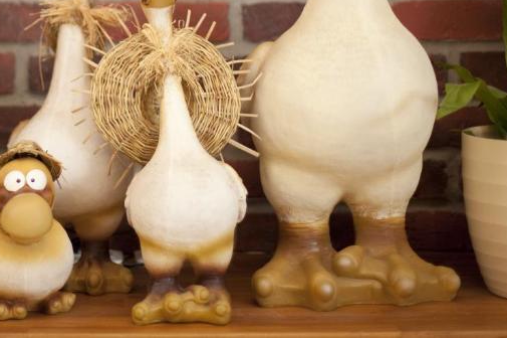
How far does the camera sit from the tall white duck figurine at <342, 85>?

~1.97 m

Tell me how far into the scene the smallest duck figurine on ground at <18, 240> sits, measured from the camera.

~1.89 m

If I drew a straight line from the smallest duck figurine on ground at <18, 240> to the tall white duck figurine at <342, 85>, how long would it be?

~0.45 m

